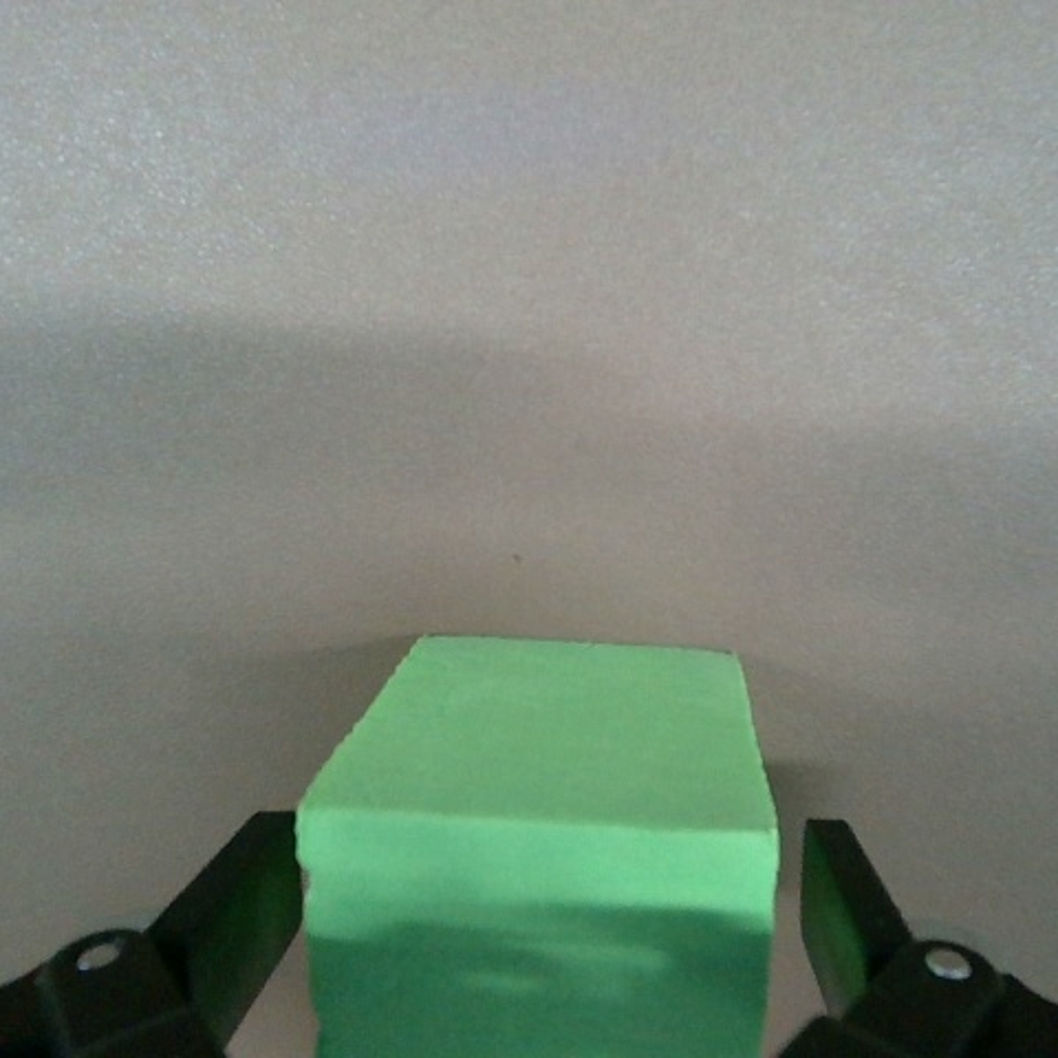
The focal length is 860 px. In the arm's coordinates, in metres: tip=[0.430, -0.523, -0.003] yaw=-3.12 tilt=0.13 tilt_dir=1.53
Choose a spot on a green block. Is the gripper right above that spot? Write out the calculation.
Green block: at (547, 816)
Where the gripper would land: (554, 849)
Gap right in the picture ≈ 0.004 m
Gap up in the picture ≈ 0.041 m
Picture right, in the arm's axes = (cos(yaw), sin(yaw)) = (cos(-3.12), sin(-3.12)) = (-1.000, -0.022)
Picture up, in the arm's axes = (-sin(yaw), cos(yaw)) = (0.022, -1.000)
Move = gap right * picture right + gap up * picture up = 0.004 * (-1.000, -0.022) + 0.041 * (0.022, -1.000) = (-0.003, -0.041) m
Target = tip + move = (0.430, -0.523) + (-0.003, -0.041) = (0.427, -0.564) m
Length of the move = sqrt((-0.003)^2 + (-0.041)^2) = 0.041 m
Lined up (within 0.02 m)? 0.041 >= 0.02, so no
